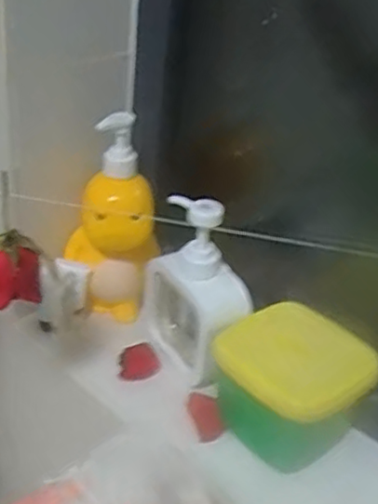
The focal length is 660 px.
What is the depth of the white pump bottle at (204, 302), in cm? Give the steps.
Endpoints: (210, 198), (191, 387)
Actual size ~ 17.9 cm
Size in the image = sqrt((210 - 191)**2 + (387 - 198)**2) = 190 px
Depth = focal length * actual size / size in the image = 660 * 17.9 / 190 = 62.2 cm
